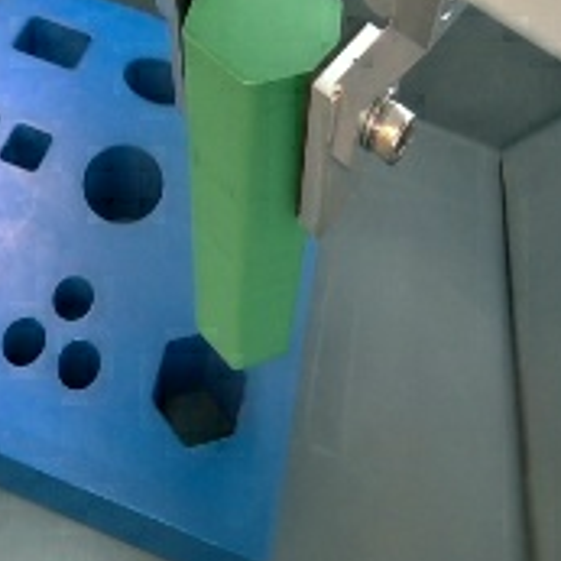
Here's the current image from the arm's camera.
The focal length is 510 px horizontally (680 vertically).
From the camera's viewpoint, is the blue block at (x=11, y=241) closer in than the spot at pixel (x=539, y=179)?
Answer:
yes
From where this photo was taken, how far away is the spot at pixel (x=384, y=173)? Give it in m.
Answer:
0.382 meters or so.
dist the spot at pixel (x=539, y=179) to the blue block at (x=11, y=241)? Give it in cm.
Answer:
roughly 34.7 centimeters
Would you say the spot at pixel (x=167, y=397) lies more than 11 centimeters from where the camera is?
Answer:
yes
